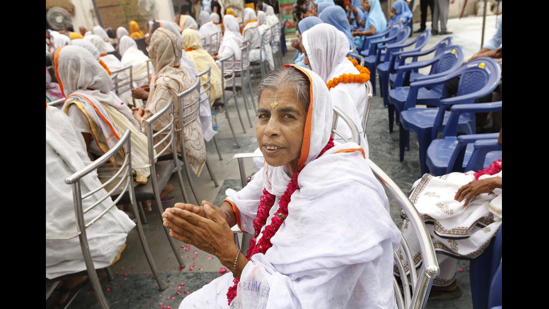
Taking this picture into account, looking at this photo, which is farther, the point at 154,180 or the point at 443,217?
the point at 154,180

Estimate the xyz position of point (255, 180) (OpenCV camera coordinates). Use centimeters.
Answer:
(-8, 11, 139)

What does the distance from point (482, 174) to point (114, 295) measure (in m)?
2.18

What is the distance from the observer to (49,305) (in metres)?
1.95

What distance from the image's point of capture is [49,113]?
1.86 meters

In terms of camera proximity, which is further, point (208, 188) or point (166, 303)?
point (208, 188)

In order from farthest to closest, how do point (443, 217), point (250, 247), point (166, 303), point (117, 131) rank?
1. point (117, 131)
2. point (166, 303)
3. point (443, 217)
4. point (250, 247)

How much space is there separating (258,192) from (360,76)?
1.29 metres

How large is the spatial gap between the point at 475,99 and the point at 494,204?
1.35 metres

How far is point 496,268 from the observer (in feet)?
4.44

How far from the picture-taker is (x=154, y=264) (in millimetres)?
2006

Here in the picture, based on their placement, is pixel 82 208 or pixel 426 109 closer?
pixel 82 208

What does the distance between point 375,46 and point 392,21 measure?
9.66 ft

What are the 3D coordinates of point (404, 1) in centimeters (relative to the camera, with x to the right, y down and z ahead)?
(301, -353, 760)

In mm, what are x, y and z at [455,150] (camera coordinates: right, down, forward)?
(1093, -24, 1981)

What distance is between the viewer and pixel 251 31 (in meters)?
6.57

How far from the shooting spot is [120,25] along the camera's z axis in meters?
11.7

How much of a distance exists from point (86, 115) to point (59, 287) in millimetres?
1085

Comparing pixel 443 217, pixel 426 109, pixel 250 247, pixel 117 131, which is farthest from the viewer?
pixel 426 109

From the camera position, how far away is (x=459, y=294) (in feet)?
5.70

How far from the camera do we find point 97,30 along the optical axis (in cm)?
867

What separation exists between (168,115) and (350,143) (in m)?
1.83

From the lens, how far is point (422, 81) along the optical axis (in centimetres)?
298
